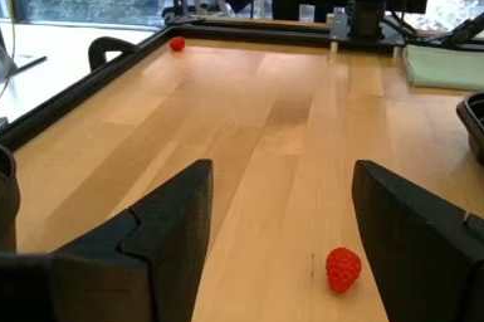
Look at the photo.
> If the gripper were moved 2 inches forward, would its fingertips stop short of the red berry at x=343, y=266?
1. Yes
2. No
1. Yes
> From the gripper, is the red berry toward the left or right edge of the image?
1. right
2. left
1. right
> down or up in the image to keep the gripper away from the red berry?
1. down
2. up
2. up
